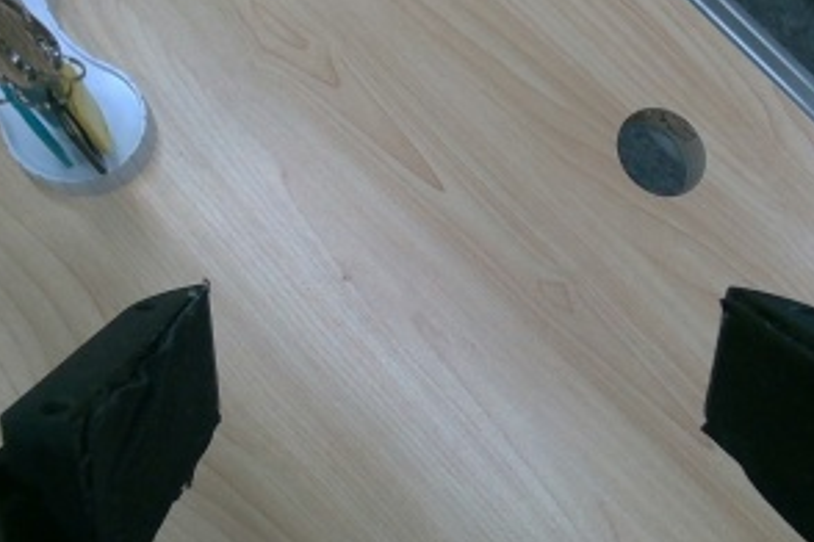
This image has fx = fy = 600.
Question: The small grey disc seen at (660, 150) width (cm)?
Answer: 4.8 cm

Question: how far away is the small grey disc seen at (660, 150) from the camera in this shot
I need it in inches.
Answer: 12.4 in

